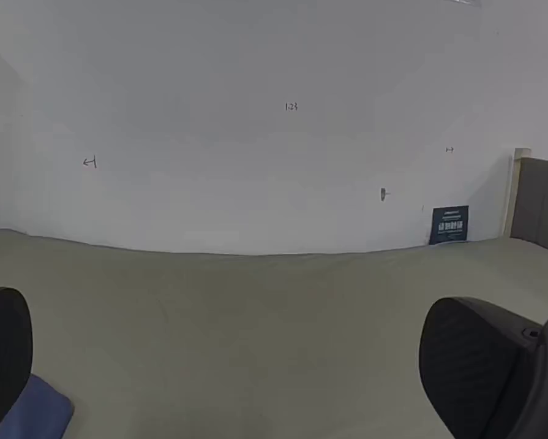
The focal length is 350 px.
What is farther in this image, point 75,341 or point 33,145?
point 33,145

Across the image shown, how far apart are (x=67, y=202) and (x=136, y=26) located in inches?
24.61

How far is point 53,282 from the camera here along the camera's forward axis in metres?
0.76

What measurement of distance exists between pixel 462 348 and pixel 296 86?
1.05 m

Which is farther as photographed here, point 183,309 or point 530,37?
point 530,37

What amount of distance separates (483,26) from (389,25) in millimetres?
451

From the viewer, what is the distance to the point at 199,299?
31.82 inches

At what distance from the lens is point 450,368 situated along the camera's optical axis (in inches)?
3.19

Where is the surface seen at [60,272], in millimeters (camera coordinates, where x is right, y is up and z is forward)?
(-555, -170, 815)

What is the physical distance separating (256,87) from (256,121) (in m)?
0.10

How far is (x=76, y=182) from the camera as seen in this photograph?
3.308 ft

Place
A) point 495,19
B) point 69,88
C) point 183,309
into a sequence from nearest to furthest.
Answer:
point 183,309 → point 69,88 → point 495,19

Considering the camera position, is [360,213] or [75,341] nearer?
[75,341]

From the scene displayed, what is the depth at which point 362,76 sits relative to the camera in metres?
1.05

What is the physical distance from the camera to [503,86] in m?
1.15

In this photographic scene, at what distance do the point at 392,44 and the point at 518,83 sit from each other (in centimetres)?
64.9

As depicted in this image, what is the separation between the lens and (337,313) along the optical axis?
0.79 metres

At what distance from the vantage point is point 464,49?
1081 mm

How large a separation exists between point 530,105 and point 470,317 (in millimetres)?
1614

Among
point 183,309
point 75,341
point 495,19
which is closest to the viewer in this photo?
point 75,341

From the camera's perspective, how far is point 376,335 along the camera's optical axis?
0.70m

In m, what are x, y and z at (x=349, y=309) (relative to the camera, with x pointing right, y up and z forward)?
(0.177, -0.215, 0.807)

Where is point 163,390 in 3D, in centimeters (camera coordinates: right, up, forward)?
(-16.4, -28.3, 50.8)
